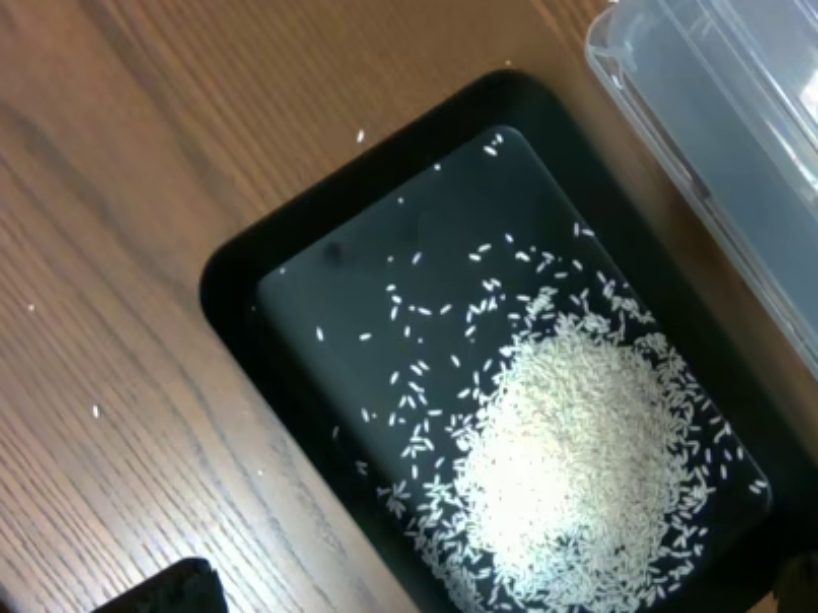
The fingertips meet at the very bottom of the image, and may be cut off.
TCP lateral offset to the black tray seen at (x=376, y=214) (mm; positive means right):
-60
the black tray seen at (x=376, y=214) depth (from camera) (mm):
327
